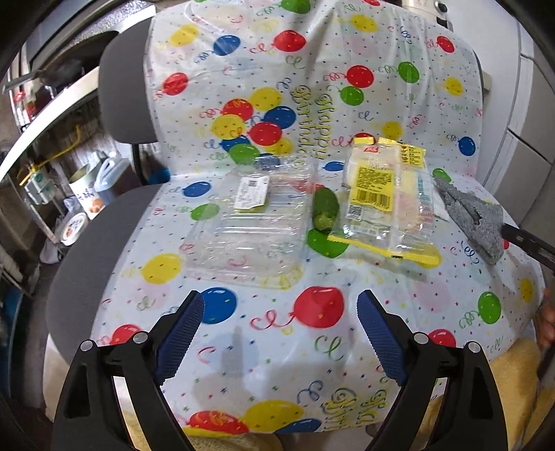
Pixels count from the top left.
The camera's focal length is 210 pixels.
Q: Verify: the spot at [330, 293] has smaller depth from the camera than the spot at [129, 120]. (yes/no)
A: yes
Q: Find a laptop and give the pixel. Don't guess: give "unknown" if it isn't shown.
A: unknown
Q: Please determine how far apart the spot at [284, 303] and the spot at [125, 258] are. Reply in plain English.
A: That's roughly 21.3 centimeters.
